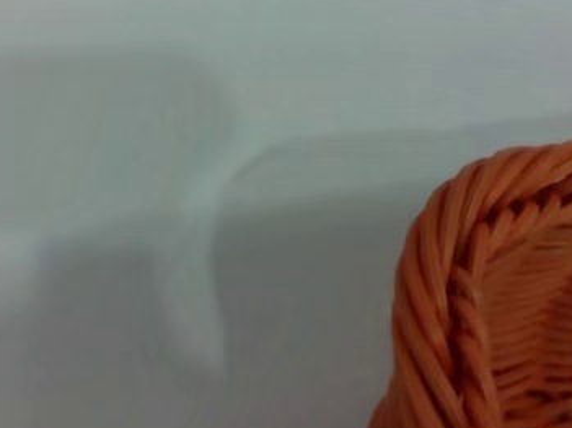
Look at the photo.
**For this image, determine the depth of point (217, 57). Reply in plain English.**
The estimated depth of point (217, 57) from the camera is 0.299 meters.

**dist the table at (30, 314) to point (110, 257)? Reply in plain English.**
The table at (30, 314) and point (110, 257) sit about 0.026 meters from each other.

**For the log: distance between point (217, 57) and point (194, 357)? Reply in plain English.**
Going straight from point (217, 57) to point (194, 357) covers 0.092 meters.

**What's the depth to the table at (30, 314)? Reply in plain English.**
The range from the camera to the table at (30, 314) is 0.265 meters.

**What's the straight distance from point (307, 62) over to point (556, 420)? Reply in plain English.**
The straight-line distance between point (307, 62) and point (556, 420) is 0.124 meters.

